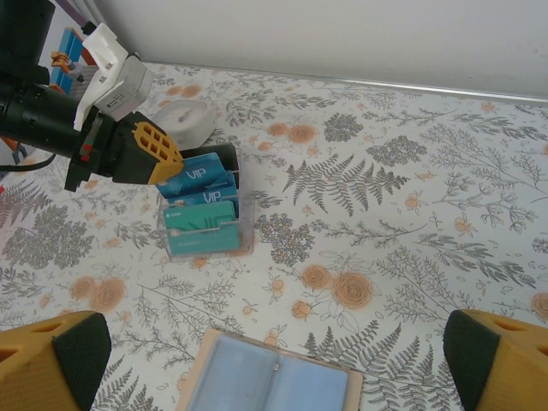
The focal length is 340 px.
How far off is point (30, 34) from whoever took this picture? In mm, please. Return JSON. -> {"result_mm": 281}
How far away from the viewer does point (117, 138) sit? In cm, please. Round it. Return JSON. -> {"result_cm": 31}
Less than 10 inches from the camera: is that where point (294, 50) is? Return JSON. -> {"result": false}
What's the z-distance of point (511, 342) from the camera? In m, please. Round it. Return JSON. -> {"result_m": 0.07}
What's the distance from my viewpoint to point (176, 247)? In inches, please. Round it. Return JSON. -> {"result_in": 16}
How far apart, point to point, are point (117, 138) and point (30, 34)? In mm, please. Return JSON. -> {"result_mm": 105}
